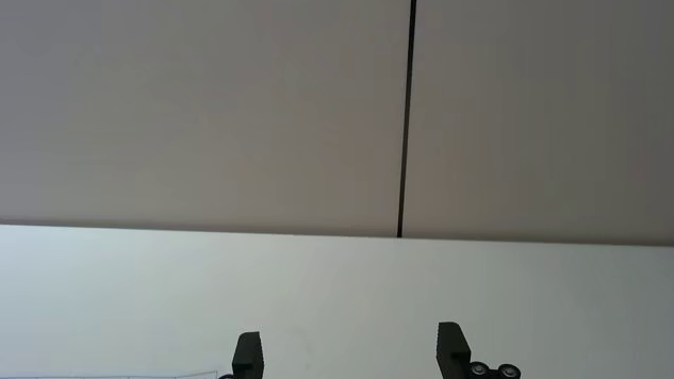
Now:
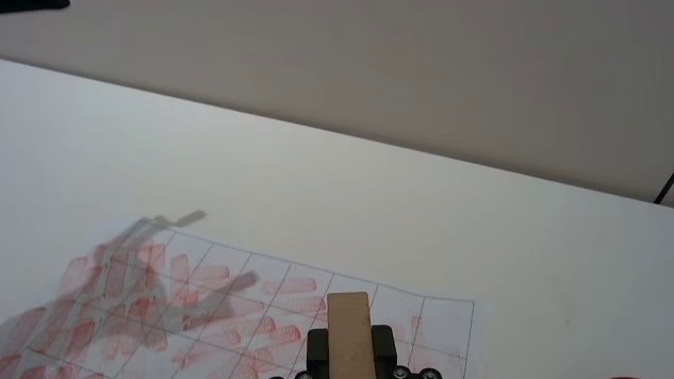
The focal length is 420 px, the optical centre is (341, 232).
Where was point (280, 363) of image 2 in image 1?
out of view
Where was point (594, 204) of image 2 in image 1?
[341, 251]
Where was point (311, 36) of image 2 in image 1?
[62, 149]
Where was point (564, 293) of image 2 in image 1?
[306, 339]
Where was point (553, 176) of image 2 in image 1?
[314, 231]
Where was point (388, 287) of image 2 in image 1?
[138, 378]
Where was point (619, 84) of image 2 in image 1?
[331, 150]
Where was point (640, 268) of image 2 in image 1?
[373, 300]
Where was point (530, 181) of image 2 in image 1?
[288, 242]
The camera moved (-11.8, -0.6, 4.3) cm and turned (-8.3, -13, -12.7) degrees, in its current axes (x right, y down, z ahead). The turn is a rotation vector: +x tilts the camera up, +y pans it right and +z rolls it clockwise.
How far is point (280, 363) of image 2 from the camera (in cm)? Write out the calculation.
Match in image 1: out of view, so can't triangulate
Depth by eye: about 24.8 cm
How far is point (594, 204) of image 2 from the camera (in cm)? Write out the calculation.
Match in image 1: (341, 251)
Lens distortion: small
Without the rotation = (341, 251) rotated by (8.3, 13, 12.7) degrees = (440, 200)
Shift in x = 440 - 594 = -154 px
Pixels from centre = 440 - 341 = 99 px
Depth = (focal length * move right - pixels from centre * move ahead) / shift = (420 * (-11.8) - 99 * 4.3) / (-154) = (-4956 - 425.7) / (-154) = -5381.7 / (-154) = 34.9 cm
